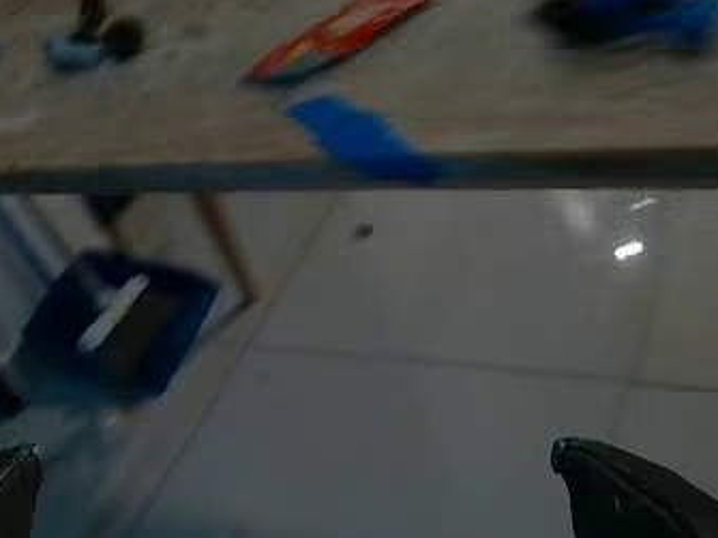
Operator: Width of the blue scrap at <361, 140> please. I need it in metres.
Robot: 0.020
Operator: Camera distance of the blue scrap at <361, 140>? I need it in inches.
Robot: 11.1
